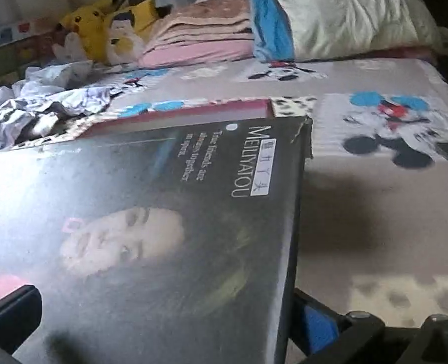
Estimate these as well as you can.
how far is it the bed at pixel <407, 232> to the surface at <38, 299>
36.4 cm
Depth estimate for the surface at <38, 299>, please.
11.2 cm
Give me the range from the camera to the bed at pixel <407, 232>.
36.4 cm
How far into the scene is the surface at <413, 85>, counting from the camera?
83.9 cm
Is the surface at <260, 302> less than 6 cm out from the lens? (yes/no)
no
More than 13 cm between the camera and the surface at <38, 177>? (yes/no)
yes
